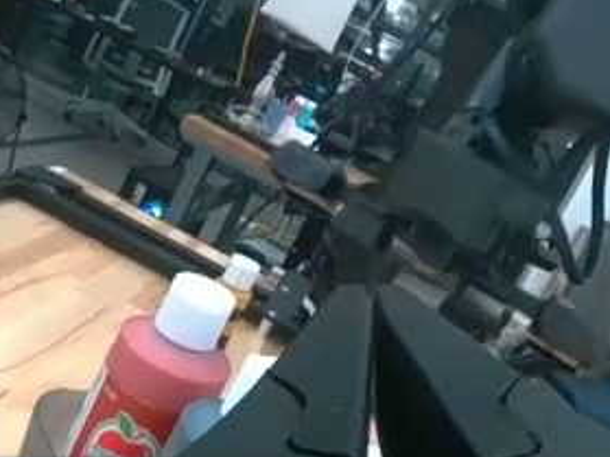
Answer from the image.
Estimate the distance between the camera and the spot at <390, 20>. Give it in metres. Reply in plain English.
The spot at <390, 20> has a depth from the camera of 3.74 metres.
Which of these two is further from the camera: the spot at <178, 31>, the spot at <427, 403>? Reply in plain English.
As for the spot at <178, 31> and the spot at <427, 403>, the farther away is the spot at <178, 31>.
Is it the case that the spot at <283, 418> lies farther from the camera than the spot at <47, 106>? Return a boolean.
false
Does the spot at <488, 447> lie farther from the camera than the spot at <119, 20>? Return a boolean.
false
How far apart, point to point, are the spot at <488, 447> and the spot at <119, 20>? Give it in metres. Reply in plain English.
The real-world distance between the spot at <488, 447> and the spot at <119, 20> is approximately 3.85 metres.
